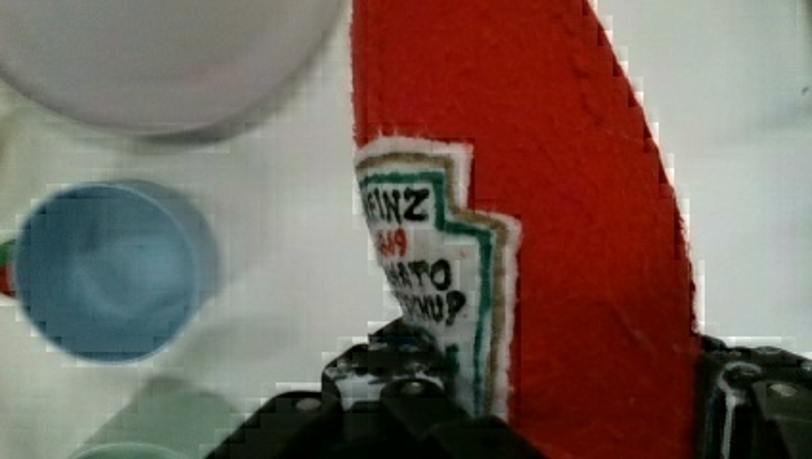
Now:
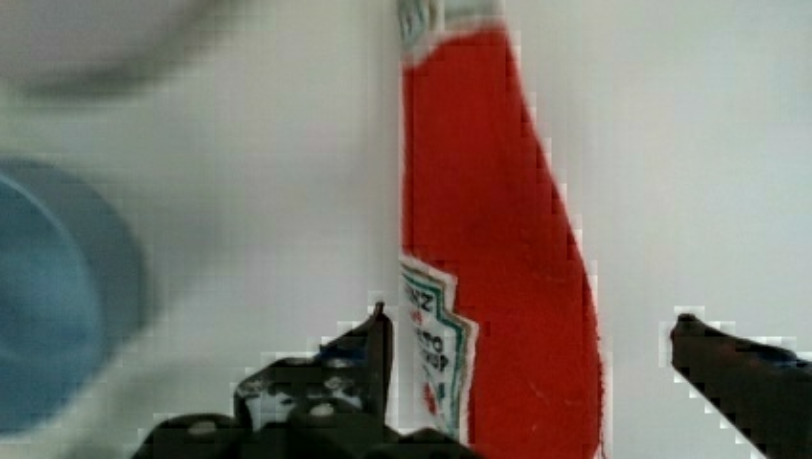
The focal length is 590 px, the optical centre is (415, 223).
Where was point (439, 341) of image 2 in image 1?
[436, 268]
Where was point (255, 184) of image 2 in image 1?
[321, 171]
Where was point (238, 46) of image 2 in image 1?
[311, 84]
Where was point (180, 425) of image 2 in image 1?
on the gripper
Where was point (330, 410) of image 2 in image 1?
on the gripper
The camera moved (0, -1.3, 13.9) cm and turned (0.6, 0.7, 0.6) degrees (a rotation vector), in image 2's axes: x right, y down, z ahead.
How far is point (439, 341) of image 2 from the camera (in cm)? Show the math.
Same point in image 1: (436, 268)
Lens distortion: small
Without the rotation = (436, 268) rotated by (-0.6, -0.7, -0.6) degrees = (429, 274)
Shift in y = 274 - 341 = -67 px
Pixels from centre = 274 - 223 = 51 px
Depth = (focal length · move down - pixels from centre · move ahead) / shift = (590 · (-1.3) - 51 · 13.9) / (-67) = (-767 - 708.9) / (-67) = -1475.9 / (-67) = 22.0 cm
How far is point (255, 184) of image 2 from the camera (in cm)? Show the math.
Same point in image 1: (321, 171)
Lens distortion: small
Without the rotation = (321, 171) rotated by (-0.6, -0.7, -0.6) degrees = (313, 178)
Shift in x = 313 - 255 = 58 px
Pixels from centre = 313 - 415 = -102 px
Depth = (focal length · move right - pixels from centre · move ahead) / shift = (590 · 0 - (-102) · 13.9) / 58 = (0 - (-1417.8)) / 58 = 1417.8 / 58 = 24.4 cm
